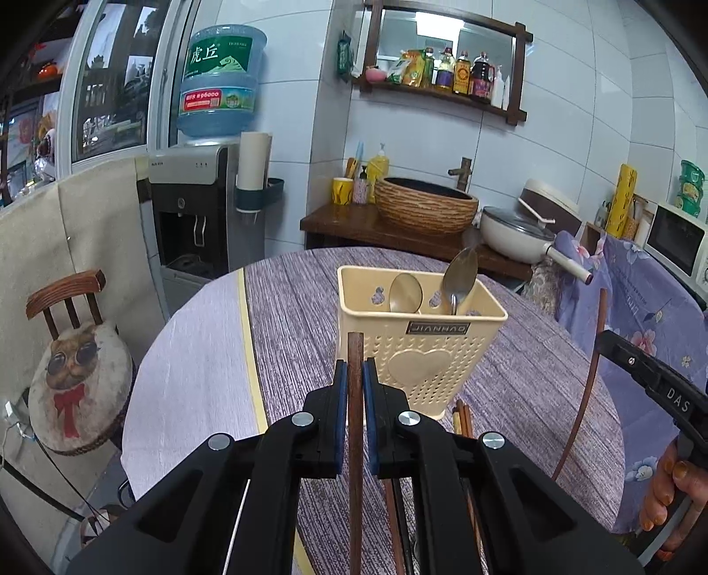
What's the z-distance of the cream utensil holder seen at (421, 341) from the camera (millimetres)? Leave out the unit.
206
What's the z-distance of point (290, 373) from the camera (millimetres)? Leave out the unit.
319
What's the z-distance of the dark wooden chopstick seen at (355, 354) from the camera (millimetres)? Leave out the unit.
119
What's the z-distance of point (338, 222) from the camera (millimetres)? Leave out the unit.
861
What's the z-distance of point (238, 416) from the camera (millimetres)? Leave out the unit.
253
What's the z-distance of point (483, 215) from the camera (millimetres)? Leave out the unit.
821
